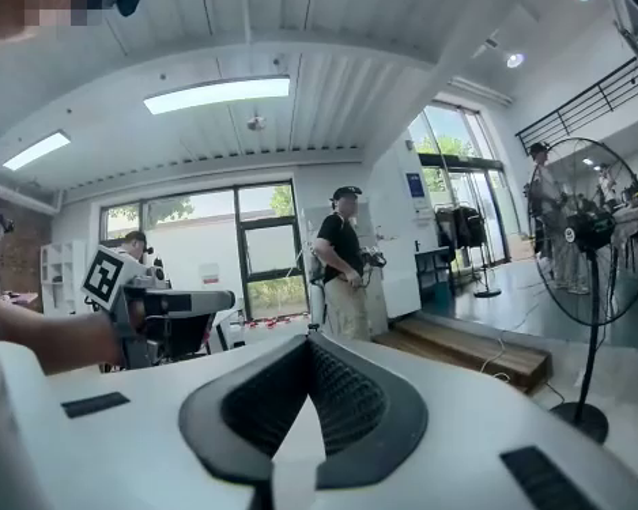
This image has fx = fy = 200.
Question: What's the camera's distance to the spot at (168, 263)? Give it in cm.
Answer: 288.7 centimetres

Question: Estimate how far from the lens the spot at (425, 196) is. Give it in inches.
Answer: 136.8 inches

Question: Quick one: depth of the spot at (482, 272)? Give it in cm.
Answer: 356.3 centimetres

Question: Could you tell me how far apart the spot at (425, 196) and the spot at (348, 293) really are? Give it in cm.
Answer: 287.5 centimetres

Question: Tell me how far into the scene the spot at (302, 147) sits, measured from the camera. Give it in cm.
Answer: 292.6 centimetres

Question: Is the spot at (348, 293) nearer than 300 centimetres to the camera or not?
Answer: yes

